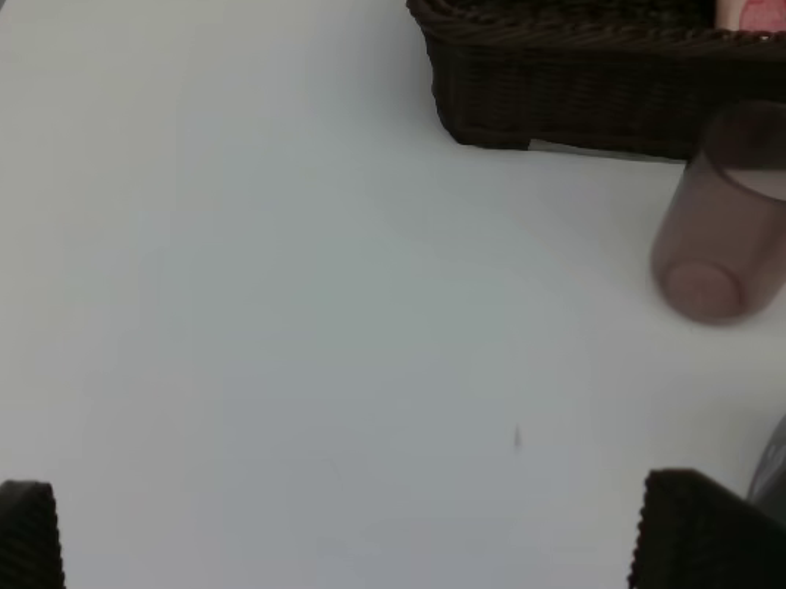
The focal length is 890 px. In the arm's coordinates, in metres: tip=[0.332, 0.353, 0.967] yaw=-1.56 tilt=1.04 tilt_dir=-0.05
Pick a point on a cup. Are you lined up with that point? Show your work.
Cup: pixel (719, 251)
Going straight down, the gripper lands: below the image
Error right in the image ≈ 0.202 m
Error up in the image ≈ 0.209 m
Image right, in the arm's axes = (cos(yaw), sin(yaw)) = (cos(-1.56), sin(-1.56)) = (0.011, -1.000)
Image up, in the arm's axes = (-sin(yaw), cos(yaw)) = (1.000, 0.011)
Move = error right × image right + error up × image up = 0.202 × (0.011, -1.000) + 0.209 × (1.000, 0.011) = (0.211, -0.200) m
Goal = tip + move = (0.332, 0.353) + (0.211, -0.200) = (0.543, 0.153) m
Length of the move = √(0.211² + (-0.200)²) = 0.291 m
Lined up (within 0.02 m)? 0.291 ≥ 0.02, so no
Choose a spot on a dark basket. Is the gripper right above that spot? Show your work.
Dark basket: pixel (575, 38)
Going straight down, the gripper lands: below the image
Error right in the image ≈ 0.141 m
Error up in the image ≈ 0.313 m
Image right, in the arm's axes = (cos(yaw), sin(yaw)) = (cos(-1.56), sin(-1.56)) = (0.011, -1.000)
Image up, in the arm's axes = (-sin(yaw), cos(yaw)) = (1.000, 0.011)
Move = error right × image right + error up × image up = 0.141 × (0.011, -1.000) + 0.313 × (1.000, 0.011) = (0.315, -0.138) m
Goal = tip + move = (0.332, 0.353) + (0.315, -0.138) = (0.647, 0.215) m
Length of the move = √(0.315² + (-0.138)²) = 0.344 m
Lined up (within 0.02 m)? 0.344 ≥ 0.02, so no
